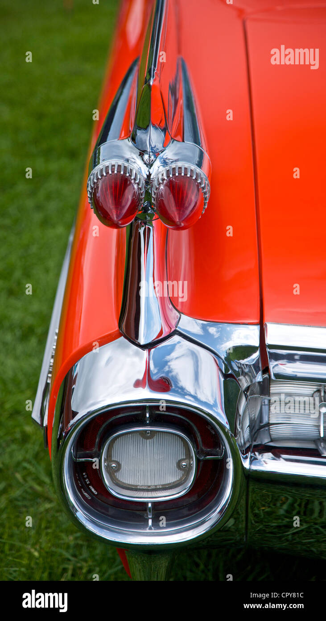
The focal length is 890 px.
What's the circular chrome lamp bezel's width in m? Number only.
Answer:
0.25
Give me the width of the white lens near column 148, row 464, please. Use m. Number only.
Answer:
0.13
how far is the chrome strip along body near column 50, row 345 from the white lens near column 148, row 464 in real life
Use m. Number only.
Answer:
0.38
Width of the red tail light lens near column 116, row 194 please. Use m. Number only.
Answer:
0.09
